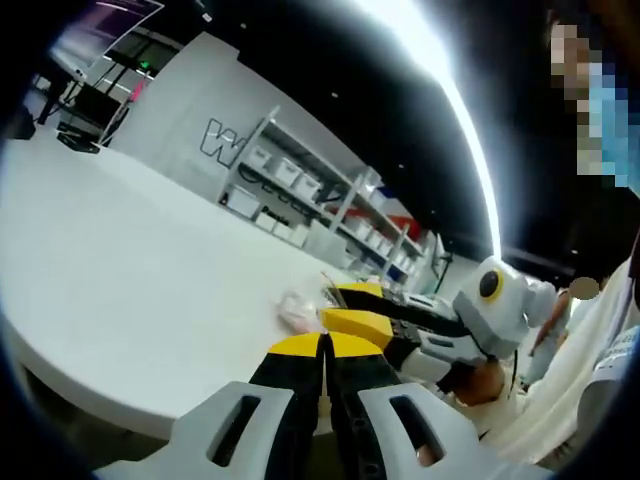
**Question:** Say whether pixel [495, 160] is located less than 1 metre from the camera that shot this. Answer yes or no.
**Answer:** No

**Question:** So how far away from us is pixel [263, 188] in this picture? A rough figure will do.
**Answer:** From the lens, pixel [263, 188] is about 3.2 metres away.

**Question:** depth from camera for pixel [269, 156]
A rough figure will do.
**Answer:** The distance from the camera to pixel [269, 156] is 2.7 metres.

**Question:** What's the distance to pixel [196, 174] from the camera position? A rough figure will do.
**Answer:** From the viewpoint of this photo, pixel [196, 174] is 2.6 metres away.

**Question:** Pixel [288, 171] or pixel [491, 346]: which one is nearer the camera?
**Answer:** In this photo, of pixel [288, 171] and pixel [491, 346], the one closer to the camera is pixel [491, 346].

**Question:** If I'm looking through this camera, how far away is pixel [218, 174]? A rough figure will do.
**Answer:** The picture puts pixel [218, 174] at a depth of 2.8 metres.

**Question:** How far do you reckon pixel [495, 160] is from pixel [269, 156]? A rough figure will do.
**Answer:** A straight line from pixel [495, 160] to pixel [269, 156] would be 3.4 metres long.

